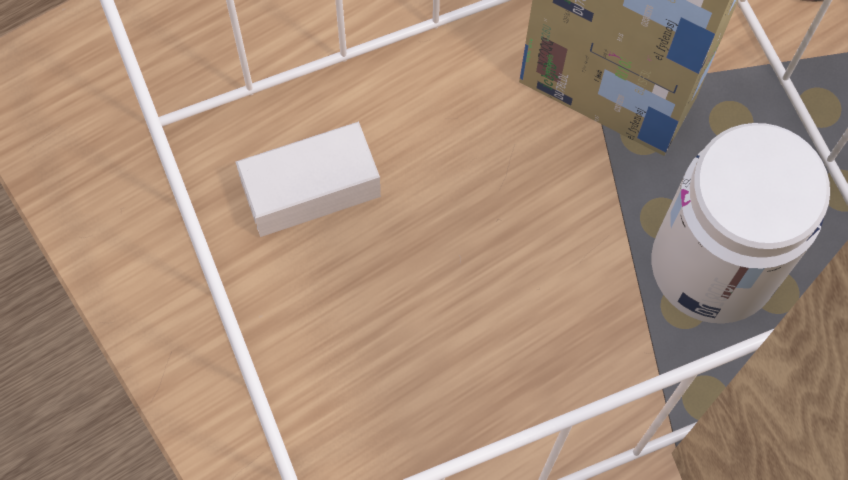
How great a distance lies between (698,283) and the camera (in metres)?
0.679

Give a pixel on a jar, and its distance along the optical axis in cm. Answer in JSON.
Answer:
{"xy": [740, 222], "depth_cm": 62.6}

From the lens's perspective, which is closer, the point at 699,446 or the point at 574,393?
the point at 699,446

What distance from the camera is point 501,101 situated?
76.8 cm

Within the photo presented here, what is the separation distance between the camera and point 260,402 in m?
0.542

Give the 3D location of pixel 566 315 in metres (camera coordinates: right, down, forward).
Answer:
(0.071, 0.037, 0.728)

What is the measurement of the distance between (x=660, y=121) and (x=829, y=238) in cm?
10.6

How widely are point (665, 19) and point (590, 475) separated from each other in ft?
0.706

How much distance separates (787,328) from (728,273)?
0.160 meters

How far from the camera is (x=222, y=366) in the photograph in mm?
717

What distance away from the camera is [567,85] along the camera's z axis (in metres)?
0.742

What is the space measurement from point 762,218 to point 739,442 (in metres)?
0.100

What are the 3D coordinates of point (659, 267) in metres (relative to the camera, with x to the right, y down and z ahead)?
(0.114, 0.013, 0.713)

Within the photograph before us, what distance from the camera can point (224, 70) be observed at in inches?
30.39

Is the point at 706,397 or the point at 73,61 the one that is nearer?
the point at 706,397

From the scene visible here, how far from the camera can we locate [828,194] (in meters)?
0.632

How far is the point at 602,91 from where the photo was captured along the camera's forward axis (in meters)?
0.728
